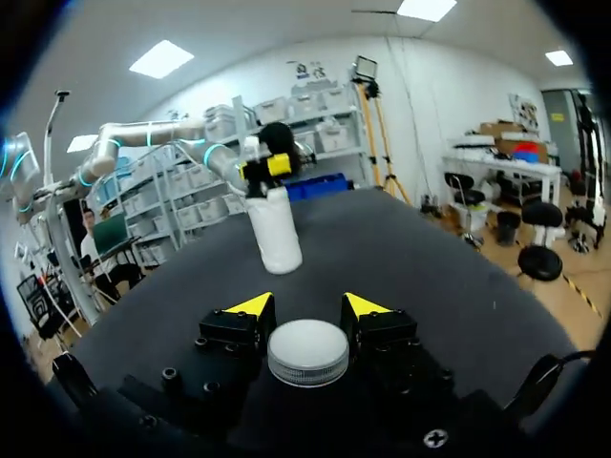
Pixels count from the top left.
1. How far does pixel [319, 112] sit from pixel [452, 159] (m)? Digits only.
1.55
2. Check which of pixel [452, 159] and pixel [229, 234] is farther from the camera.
pixel [452, 159]
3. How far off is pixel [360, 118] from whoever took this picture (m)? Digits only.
1.70
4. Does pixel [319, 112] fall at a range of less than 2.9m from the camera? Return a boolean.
True
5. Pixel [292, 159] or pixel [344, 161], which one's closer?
pixel [292, 159]
